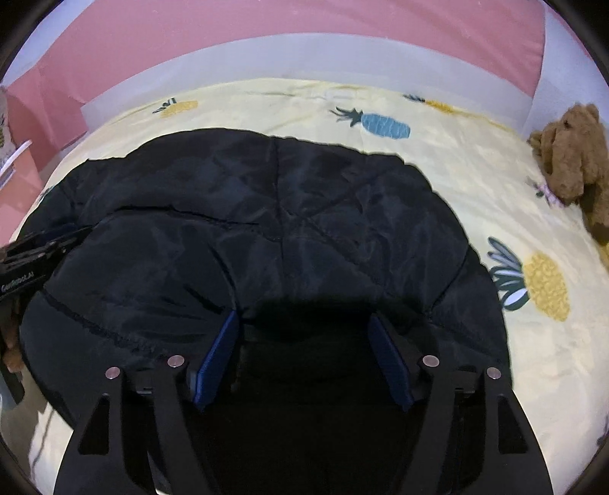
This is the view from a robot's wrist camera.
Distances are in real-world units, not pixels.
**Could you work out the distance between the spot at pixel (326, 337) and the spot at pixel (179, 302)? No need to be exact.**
8 cm.

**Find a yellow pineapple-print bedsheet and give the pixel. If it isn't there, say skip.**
(476, 171)

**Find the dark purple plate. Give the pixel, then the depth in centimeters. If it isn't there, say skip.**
skip

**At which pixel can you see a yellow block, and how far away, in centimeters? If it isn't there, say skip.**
skip

